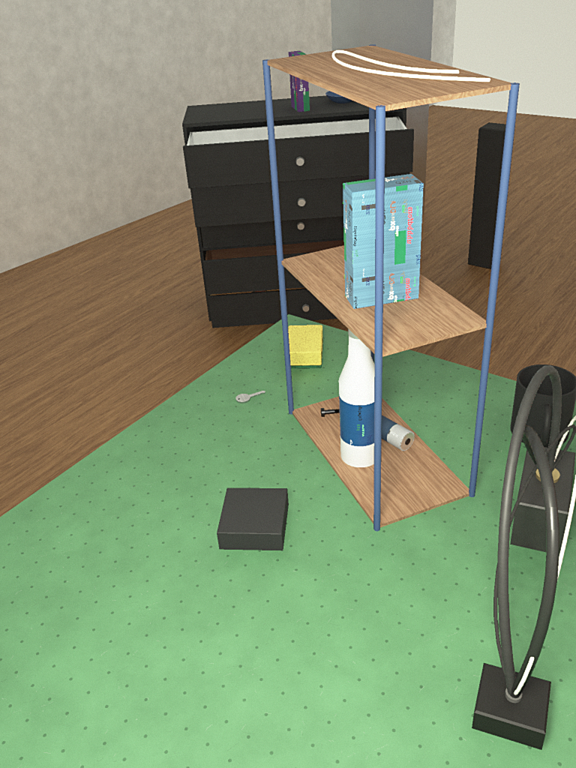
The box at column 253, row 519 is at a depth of 97.9cm.
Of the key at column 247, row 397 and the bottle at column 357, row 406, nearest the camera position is the bottle.
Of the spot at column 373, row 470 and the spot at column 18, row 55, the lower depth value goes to the spot at column 373, row 470.
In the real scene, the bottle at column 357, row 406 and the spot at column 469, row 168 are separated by 366.1cm, point to point.
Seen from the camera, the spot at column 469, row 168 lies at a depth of 430.9cm.
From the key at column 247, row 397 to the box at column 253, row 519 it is 33.3cm.
